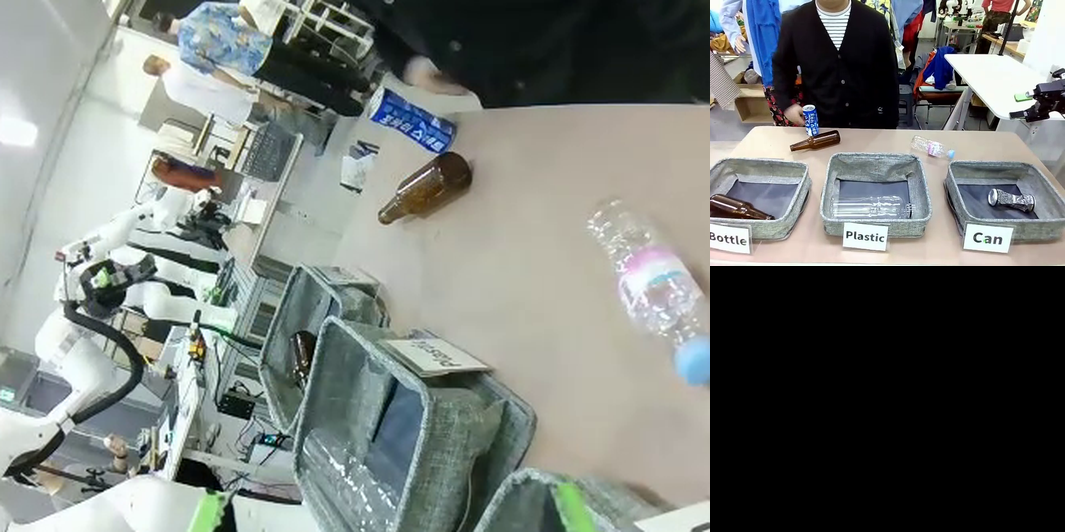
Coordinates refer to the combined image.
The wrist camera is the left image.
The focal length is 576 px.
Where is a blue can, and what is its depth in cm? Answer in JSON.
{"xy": [414, 120], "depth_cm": 78.8}
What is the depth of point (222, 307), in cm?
243.0
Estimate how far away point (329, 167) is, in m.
4.34
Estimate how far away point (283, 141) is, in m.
2.22
